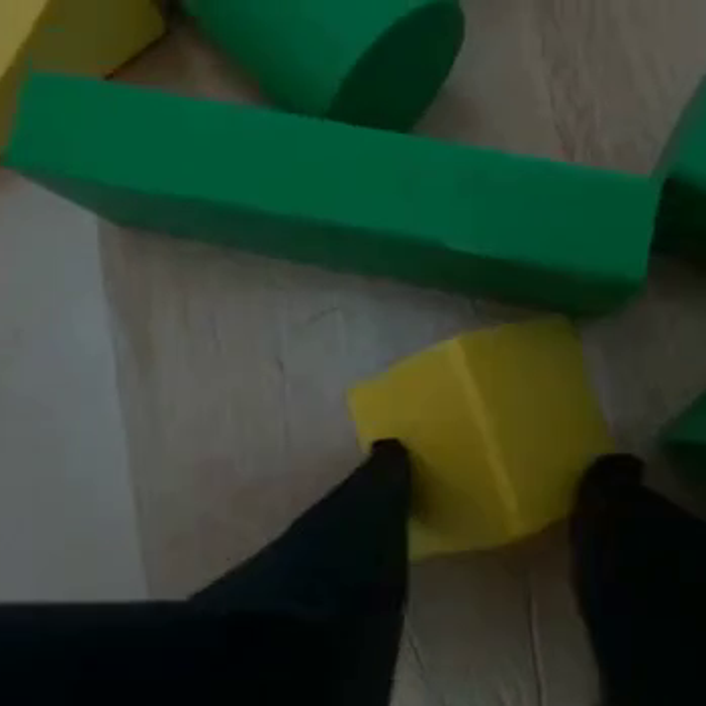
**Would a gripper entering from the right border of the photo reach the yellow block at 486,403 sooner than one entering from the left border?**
Yes.

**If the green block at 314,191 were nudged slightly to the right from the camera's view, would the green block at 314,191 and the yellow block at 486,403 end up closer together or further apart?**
Closer together.

